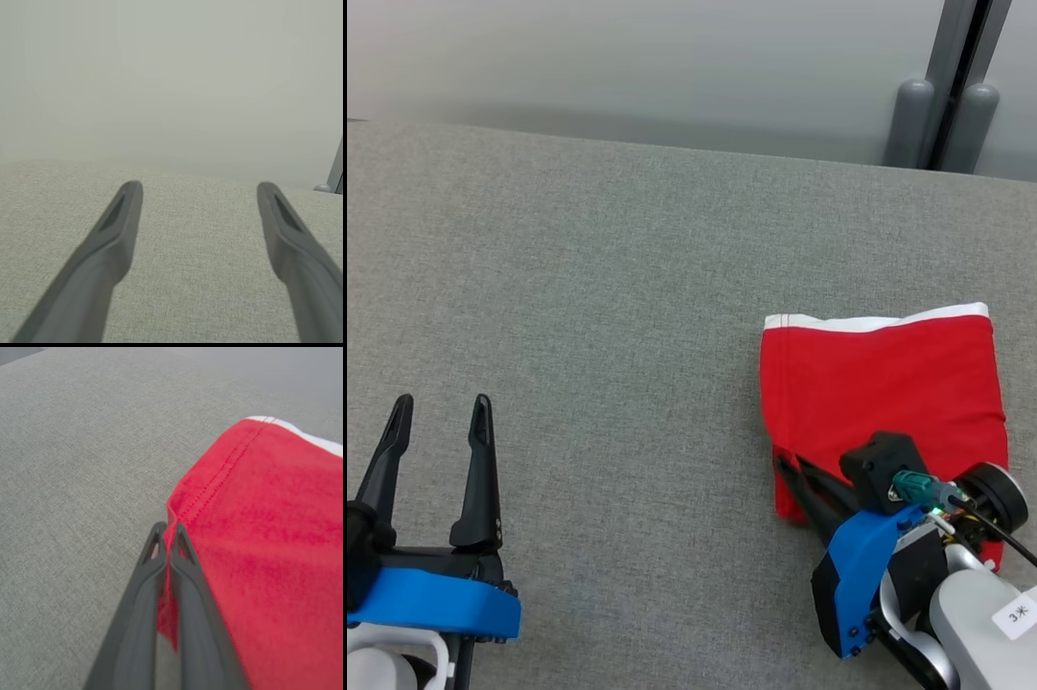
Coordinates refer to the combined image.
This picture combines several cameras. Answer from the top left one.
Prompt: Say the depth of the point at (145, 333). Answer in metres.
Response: The point at (145, 333) sits about 0.221 metres away.

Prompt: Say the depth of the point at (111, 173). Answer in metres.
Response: The point at (111, 173) sits about 0.458 metres away.

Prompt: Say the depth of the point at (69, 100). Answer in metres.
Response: The point at (69, 100) sits about 0.782 metres away.

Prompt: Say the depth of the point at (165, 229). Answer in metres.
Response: The point at (165, 229) sits about 0.330 metres away.

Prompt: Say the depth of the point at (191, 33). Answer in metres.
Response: The point at (191, 33) sits about 0.642 metres away.

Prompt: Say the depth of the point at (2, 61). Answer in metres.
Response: The point at (2, 61) sits about 0.776 metres away.

